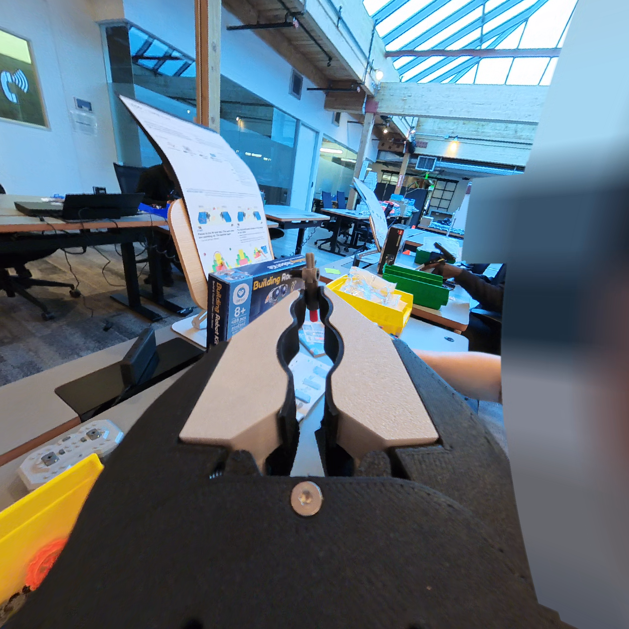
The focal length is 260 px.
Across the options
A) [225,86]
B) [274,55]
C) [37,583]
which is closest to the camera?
[37,583]

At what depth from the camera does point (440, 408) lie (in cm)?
7.1

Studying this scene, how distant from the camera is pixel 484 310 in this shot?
1327 millimetres

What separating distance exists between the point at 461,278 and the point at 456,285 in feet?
0.904

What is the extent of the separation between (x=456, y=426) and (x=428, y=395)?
1.0 centimetres

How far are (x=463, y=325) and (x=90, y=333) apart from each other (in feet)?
7.179

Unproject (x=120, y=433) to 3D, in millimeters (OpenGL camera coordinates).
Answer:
(-287, -176, -390)

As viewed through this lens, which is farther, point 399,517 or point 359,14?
point 359,14

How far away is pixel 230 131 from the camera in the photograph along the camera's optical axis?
4.784 meters

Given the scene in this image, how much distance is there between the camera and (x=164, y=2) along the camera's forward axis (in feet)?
10.538

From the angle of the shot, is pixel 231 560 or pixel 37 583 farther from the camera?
pixel 37 583

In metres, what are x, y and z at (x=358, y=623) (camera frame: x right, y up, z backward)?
(0.006, -0.044, -0.037)

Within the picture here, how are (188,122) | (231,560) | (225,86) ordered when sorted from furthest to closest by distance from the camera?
(225,86) > (188,122) > (231,560)

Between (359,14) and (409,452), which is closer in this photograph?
(409,452)

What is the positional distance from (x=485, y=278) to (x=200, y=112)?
10.663 feet

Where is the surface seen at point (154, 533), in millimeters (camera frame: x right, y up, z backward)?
(-28, -38, -46)

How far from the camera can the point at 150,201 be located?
200.6 cm

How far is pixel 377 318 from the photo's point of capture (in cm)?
88.4

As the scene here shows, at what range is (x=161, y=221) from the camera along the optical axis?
1659 millimetres

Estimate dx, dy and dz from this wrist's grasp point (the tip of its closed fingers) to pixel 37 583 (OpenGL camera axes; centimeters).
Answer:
(-26.7, -27.5, -10.2)

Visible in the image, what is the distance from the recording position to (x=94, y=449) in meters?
0.364

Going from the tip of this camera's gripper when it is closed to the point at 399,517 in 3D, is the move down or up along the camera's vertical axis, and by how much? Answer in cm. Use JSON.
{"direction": "down", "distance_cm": 5.1}

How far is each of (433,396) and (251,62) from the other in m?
6.285

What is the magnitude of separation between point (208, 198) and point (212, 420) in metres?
0.616

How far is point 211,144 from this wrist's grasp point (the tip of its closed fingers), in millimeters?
684

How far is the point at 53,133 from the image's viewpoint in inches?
126.24

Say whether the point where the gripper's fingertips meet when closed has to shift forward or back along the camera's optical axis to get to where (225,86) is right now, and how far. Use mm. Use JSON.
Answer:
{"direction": "forward", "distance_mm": 4193}
